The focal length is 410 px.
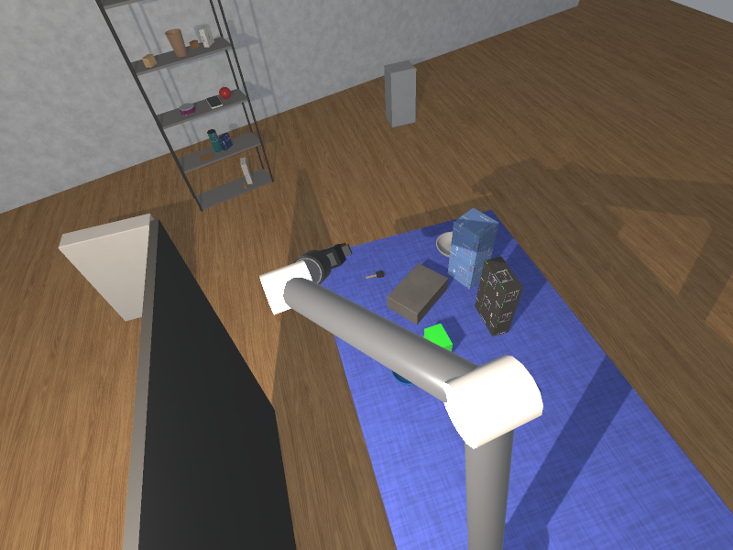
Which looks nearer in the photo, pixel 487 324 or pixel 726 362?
pixel 487 324

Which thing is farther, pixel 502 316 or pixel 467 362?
pixel 502 316

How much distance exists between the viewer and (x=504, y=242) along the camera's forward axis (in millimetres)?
1151

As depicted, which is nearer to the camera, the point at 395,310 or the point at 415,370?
the point at 415,370

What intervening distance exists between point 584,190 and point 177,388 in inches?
103.36

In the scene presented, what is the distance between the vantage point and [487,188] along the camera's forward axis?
2.674m

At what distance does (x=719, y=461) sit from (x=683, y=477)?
3.749ft

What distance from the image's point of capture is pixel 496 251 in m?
1.131

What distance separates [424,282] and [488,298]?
0.167m

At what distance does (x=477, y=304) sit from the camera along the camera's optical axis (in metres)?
0.994

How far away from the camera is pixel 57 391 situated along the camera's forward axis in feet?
6.329

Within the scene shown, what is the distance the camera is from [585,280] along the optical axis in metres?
2.129

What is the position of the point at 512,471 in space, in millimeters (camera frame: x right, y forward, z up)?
(274, 766, -369)

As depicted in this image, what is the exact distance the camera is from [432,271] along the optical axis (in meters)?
1.040

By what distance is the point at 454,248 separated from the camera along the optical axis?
100.7 cm

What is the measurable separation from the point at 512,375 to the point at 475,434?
5.6 cm

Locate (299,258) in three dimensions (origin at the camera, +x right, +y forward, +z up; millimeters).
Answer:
(-101, 610, 24)
